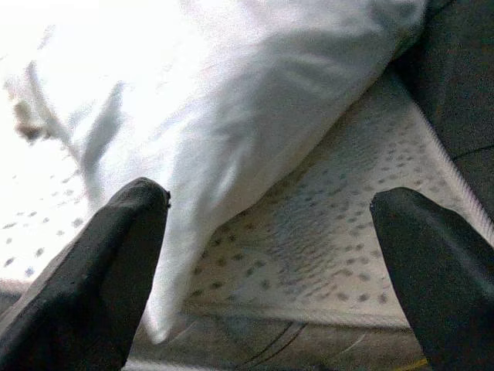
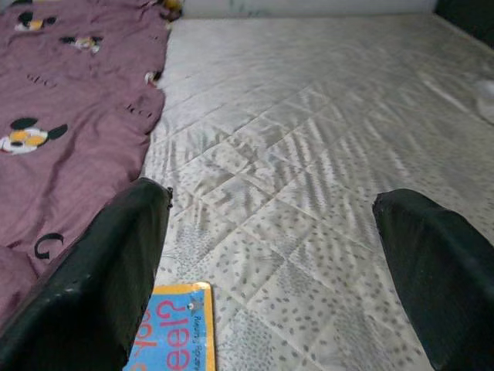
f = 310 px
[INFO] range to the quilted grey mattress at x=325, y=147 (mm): 688
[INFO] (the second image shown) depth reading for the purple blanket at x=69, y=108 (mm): 746
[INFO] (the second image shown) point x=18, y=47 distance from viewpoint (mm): 950
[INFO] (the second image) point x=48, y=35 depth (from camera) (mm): 1005
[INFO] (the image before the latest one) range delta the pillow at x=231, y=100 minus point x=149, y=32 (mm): -37
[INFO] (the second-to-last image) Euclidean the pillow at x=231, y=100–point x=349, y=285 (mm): 187
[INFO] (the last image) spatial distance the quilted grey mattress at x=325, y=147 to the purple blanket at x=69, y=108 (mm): 603
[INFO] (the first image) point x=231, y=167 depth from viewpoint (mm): 202
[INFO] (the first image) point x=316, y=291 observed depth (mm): 267
